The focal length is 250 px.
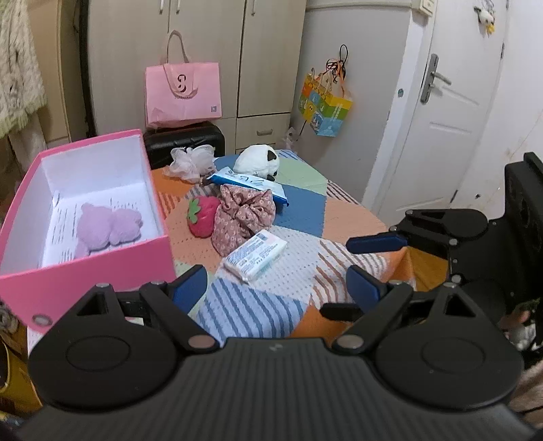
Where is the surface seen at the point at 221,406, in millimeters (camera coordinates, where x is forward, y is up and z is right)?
(37, -39, -10)

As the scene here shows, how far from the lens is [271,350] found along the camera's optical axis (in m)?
0.06

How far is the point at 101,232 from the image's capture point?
0.29 metres

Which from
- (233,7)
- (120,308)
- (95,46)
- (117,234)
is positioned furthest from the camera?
(233,7)

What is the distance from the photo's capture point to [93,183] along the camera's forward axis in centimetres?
37.7

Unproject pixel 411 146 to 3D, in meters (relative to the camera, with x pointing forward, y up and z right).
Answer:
(0.985, 0.280, 0.610)

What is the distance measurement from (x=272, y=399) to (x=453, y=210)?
0.713 feet

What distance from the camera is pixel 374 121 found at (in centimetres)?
90.9

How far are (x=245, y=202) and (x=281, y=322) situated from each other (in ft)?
0.57

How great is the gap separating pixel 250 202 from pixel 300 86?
44.92 inches

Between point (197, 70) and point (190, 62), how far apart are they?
0.273 feet

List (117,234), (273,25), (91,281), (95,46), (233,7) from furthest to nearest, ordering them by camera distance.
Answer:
(273,25)
(233,7)
(95,46)
(117,234)
(91,281)

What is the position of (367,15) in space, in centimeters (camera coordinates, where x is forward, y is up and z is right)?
(76.1, 80.0, 38.5)

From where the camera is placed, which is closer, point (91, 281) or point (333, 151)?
point (91, 281)

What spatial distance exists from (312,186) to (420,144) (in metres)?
0.82

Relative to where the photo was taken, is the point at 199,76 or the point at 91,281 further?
the point at 199,76

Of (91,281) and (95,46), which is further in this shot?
(95,46)

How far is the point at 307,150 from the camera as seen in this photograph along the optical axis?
1.39m

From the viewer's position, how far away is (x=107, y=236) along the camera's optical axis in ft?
0.96

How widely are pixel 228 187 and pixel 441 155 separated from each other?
1248 millimetres

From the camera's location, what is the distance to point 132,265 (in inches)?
7.53

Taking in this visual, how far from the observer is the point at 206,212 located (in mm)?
344

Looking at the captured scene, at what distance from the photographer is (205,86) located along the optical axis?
94.3cm
